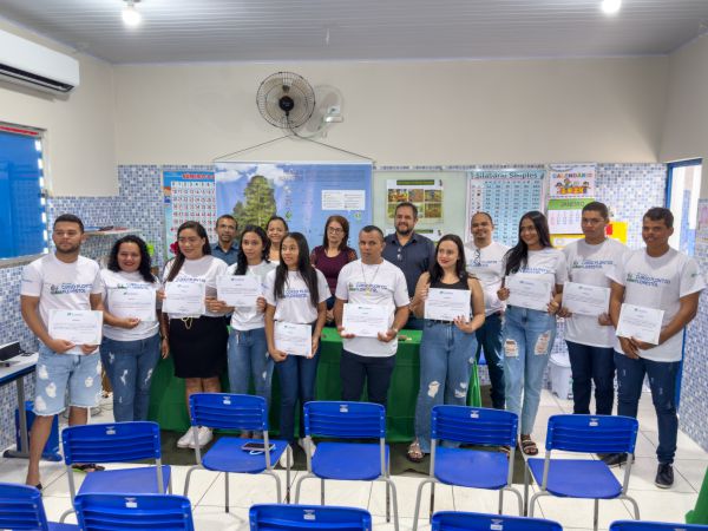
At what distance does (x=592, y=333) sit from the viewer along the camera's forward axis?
3648mm

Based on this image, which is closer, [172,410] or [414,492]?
[414,492]

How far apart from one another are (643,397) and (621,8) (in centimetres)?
359

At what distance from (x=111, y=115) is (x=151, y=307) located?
2997 millimetres

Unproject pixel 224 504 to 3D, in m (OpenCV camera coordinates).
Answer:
(-0.79, 1.47, 3.21)

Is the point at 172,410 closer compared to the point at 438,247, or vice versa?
the point at 438,247

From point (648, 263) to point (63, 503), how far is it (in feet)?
13.1

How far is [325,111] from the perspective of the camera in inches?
210

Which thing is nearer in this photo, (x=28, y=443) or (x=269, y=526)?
(x=269, y=526)

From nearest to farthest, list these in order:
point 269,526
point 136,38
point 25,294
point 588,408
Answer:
point 269,526
point 25,294
point 588,408
point 136,38

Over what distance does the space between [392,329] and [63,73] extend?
3.48 meters

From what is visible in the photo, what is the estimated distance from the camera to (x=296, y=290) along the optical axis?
134 inches

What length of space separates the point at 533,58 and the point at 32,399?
5450 millimetres

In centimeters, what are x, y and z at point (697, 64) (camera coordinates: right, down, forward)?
(292, -171, 445)

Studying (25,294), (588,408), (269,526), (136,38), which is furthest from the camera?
(136,38)

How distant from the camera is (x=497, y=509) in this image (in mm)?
3176

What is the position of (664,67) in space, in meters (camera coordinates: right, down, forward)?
(2.99, -1.90, 5.04)

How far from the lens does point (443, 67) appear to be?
5.24 metres

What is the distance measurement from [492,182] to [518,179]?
257 mm

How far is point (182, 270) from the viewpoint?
142 inches

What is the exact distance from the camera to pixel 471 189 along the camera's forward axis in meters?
5.35

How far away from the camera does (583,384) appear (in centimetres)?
380

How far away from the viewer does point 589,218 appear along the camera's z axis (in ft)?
11.7
